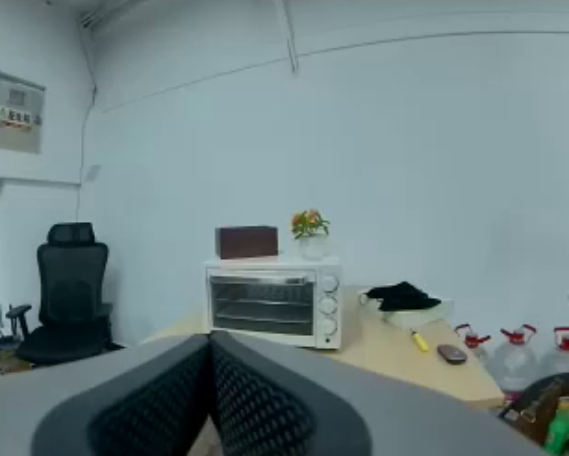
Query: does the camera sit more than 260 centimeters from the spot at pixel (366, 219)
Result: No.
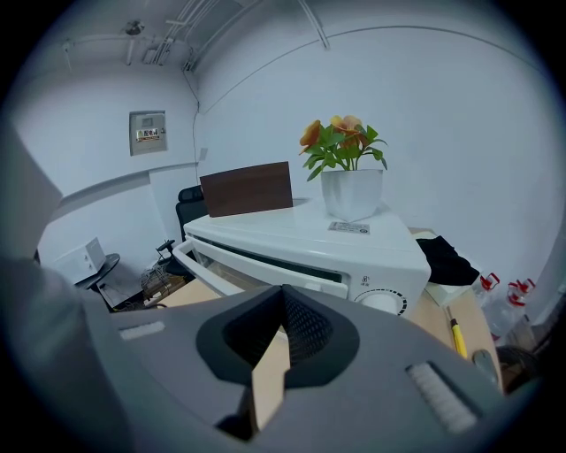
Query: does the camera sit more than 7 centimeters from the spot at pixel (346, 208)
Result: Yes.
